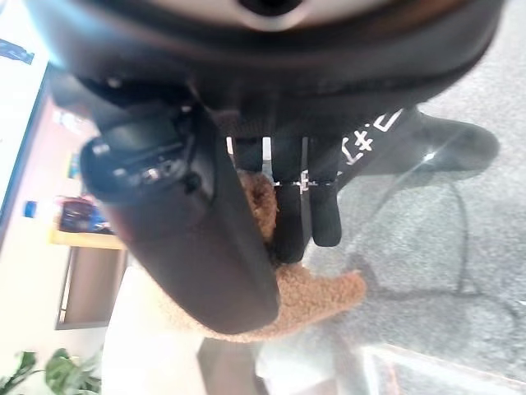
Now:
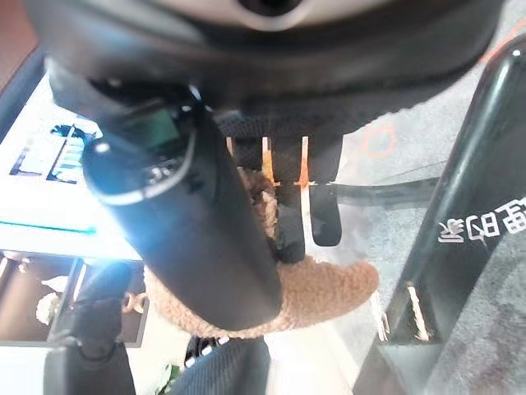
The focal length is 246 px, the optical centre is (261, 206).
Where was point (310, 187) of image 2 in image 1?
moved
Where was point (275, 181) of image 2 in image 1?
moved
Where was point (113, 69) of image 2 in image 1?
on the gripper
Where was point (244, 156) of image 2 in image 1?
moved
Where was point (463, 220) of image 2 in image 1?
hidden
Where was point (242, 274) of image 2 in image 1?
on the gripper
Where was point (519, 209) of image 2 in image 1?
hidden
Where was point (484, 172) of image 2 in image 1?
hidden
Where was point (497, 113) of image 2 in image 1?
hidden
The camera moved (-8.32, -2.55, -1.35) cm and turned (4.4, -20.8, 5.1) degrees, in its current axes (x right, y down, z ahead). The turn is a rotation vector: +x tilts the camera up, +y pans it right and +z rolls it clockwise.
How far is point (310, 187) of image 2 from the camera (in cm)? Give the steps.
In image 1: it moved, so can't triangulate
Depth ≈ 11.8 cm
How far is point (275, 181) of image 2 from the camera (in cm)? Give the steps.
In image 1: it moved, so can't triangulate
Depth ≈ 11.3 cm
